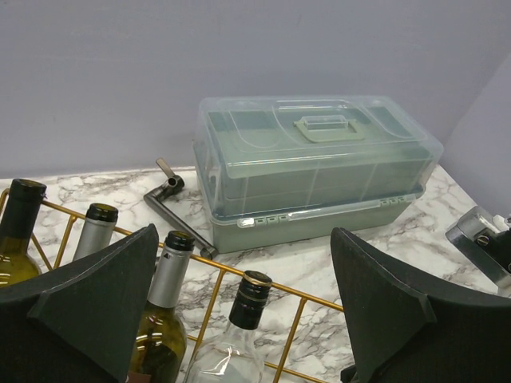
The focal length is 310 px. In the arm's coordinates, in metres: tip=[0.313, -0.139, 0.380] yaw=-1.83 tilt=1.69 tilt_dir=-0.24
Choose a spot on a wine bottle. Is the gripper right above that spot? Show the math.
Wine bottle: at (227, 358)
Where the gripper would land: (216, 367)
Gap right in the picture: about 0.009 m
Gap up in the picture: about 0.008 m
Picture right, in the arm's axes = (cos(yaw), sin(yaw)) = (cos(-1.83), sin(-1.83)) = (-0.256, -0.967)
Picture up, in the arm's axes = (-sin(yaw), cos(yaw)) = (0.967, -0.256)
Move = gap right * picture right + gap up * picture up = 0.009 * (-0.256, -0.967) + 0.008 * (0.967, -0.256) = (0.005, -0.011) m
New position = tip + move = (0.313, -0.139) + (0.005, -0.011) = (0.318, -0.150) m
Length of the move = sqrt(0.005^2 + (-0.011)^2) = 0.012 m
Lined up (within 0.02 m)? 0.012 < 0.02, so yes
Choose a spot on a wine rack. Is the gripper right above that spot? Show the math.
Wine rack: at (290, 290)
Where the gripper would land: (216, 367)
Gap right in the picture: about 0.065 m
Gap up in the picture: about 0.065 m
Picture right, in the arm's axes = (cos(yaw), sin(yaw)) = (cos(-1.83), sin(-1.83)) = (-0.256, -0.967)
Picture up, in the arm's axes = (-sin(yaw), cos(yaw)) = (0.967, -0.256)
Move = gap right * picture right + gap up * picture up = 0.065 * (-0.256, -0.967) + 0.065 * (0.967, -0.256) = (0.046, -0.079) m
New position = tip + move = (0.313, -0.139) + (0.046, -0.079) = (0.359, -0.218) m
Length of the move = sqrt(0.046^2 + (-0.079)^2) = 0.091 m
Lined up (within 0.02 m)? 0.091 >= 0.02, so no
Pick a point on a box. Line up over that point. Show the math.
Box: at (293, 167)
Where the gripper would land: (216, 367)
Gap right in the picture: about 0.085 m
Gap up in the picture: about 0.265 m
Picture right, in the arm's axes = (cos(yaw), sin(yaw)) = (cos(-1.83), sin(-1.83)) = (-0.256, -0.967)
Picture up, in the arm's axes = (-sin(yaw), cos(yaw)) = (0.967, -0.256)
Move = gap right * picture right + gap up * picture up = 0.085 * (-0.256, -0.967) + 0.265 * (0.967, -0.256) = (0.234, -0.150) m
New position = tip + move = (0.313, -0.139) + (0.234, -0.150) = (0.547, -0.289) m
Length of the move = sqrt(0.234^2 + (-0.150)^2) = 0.278 m
Already lined up (within 0.02 m)? 0.278 >= 0.02, so no
